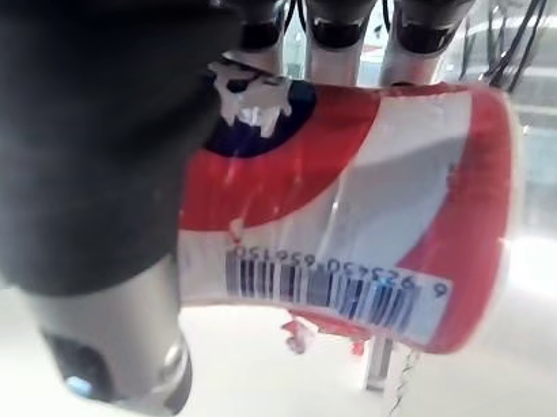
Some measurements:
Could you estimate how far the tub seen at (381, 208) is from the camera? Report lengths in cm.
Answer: approx. 10 cm
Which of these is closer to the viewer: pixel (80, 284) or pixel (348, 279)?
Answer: pixel (80, 284)
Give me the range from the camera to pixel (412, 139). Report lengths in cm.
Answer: approx. 11 cm
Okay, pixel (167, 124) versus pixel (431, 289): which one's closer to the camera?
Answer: pixel (167, 124)
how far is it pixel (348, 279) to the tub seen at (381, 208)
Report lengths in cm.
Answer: approx. 2 cm
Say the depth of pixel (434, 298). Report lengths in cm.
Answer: approx. 11 cm
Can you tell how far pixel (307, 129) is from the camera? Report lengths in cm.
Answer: approx. 11 cm
